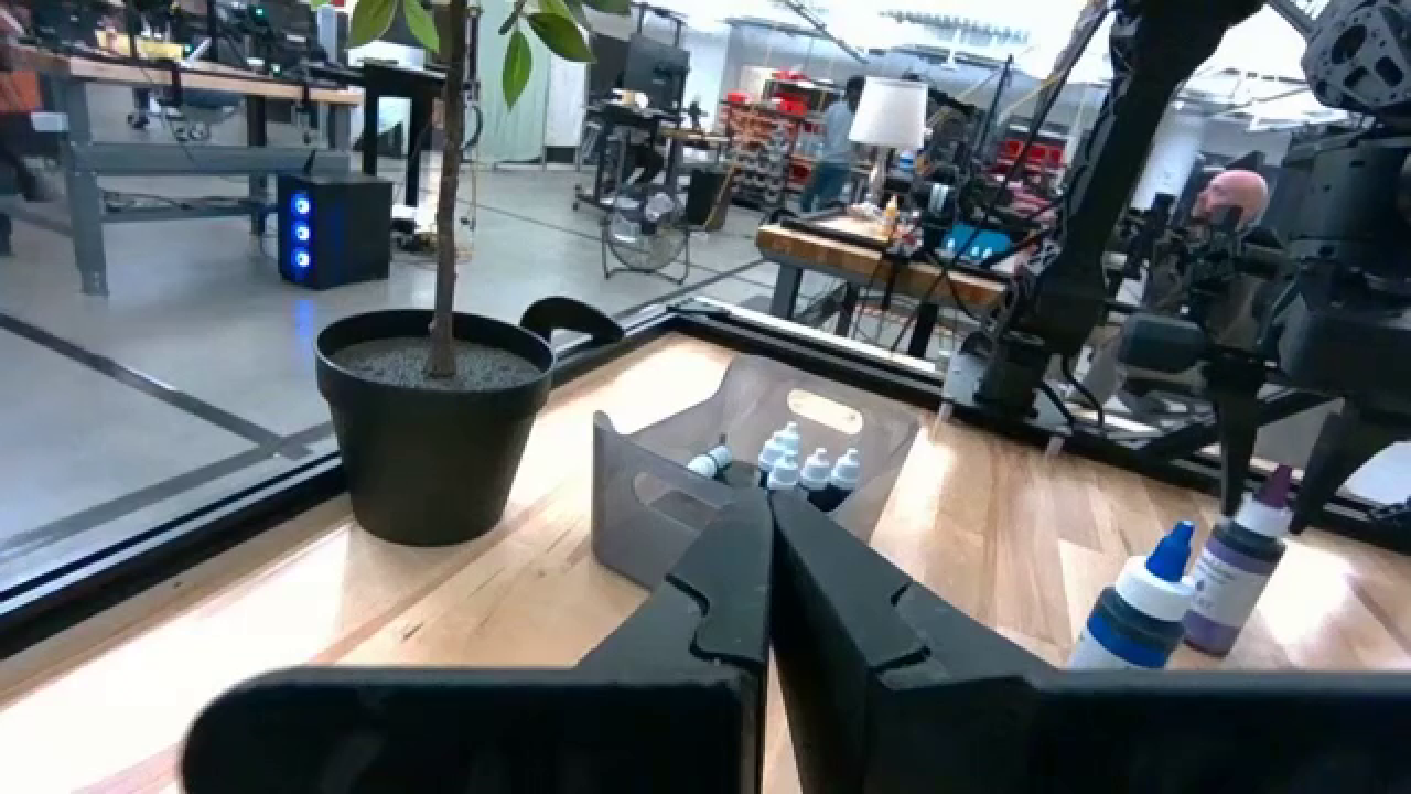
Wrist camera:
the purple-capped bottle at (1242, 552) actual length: 12 cm.
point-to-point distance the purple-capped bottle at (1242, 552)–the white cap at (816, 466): 25 cm.
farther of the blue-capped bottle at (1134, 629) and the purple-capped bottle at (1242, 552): The purple-capped bottle.
